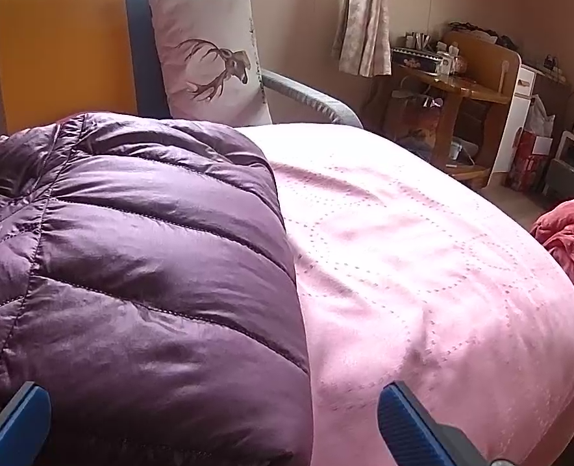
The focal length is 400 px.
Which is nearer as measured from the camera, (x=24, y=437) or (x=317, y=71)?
(x=24, y=437)

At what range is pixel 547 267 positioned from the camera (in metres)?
0.392

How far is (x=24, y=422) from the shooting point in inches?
2.90

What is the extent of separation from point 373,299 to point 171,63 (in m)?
0.921

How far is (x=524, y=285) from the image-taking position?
1.154 ft

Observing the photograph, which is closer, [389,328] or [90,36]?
[389,328]

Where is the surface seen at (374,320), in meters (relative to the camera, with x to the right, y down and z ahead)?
(0.066, 0.062, 0.281)

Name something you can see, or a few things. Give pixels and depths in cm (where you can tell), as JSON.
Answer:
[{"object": "jacket", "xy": [108, 283]}, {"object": "cluttered wooden desk", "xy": [459, 95], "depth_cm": 162.6}]

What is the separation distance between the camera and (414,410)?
0.306 ft

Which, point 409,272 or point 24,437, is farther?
point 409,272

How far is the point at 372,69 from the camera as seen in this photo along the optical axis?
157.5 cm

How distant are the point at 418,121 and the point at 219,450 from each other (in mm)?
1887

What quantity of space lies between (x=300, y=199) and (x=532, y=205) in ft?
7.717

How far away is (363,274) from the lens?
331 mm

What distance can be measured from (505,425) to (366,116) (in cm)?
185.8

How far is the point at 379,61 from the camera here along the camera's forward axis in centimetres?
161.7

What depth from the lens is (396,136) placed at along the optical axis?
6.138ft

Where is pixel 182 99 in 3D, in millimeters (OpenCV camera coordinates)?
(-267, -362, 999)
